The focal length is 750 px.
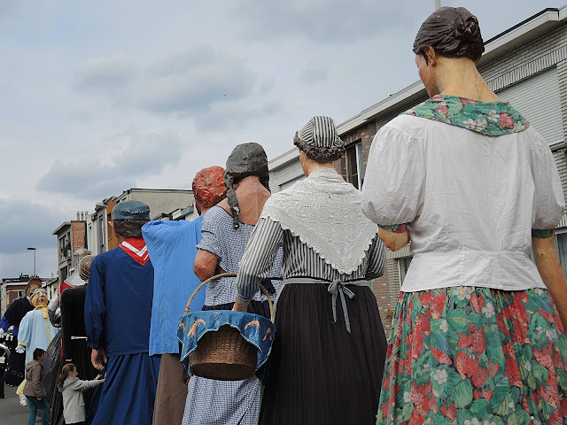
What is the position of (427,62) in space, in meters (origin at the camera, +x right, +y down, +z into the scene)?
(0.54, -0.56, 2.81)

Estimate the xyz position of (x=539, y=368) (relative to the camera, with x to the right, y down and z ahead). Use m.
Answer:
(0.85, 0.52, 2.50)

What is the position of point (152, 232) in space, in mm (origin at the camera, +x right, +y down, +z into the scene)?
(-1006, 153, 5805)

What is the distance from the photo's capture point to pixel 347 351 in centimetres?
365

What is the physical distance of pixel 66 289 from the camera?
767cm

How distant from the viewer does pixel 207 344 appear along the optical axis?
3588 millimetres

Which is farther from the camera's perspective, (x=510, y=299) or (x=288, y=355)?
(x=288, y=355)

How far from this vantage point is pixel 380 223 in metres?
2.66

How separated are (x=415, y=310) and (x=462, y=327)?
0.17 meters

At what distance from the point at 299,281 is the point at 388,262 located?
2087cm

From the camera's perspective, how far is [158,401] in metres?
5.60

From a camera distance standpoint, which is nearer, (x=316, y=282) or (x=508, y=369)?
(x=508, y=369)

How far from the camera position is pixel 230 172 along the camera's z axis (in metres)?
4.91

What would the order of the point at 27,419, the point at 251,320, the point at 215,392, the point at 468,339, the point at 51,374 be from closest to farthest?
the point at 468,339 < the point at 251,320 < the point at 215,392 < the point at 51,374 < the point at 27,419

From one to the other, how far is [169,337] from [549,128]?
14945 millimetres

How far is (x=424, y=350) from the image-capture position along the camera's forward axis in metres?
2.48

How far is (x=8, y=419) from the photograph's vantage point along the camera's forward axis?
492 inches

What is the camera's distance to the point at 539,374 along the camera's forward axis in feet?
8.18

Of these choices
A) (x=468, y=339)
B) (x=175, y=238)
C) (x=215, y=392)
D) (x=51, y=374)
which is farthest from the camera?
(x=51, y=374)

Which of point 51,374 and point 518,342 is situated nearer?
point 518,342

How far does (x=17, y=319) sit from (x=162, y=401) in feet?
35.4

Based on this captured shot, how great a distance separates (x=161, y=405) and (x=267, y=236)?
250 cm

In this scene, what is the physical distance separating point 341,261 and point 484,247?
4.19ft
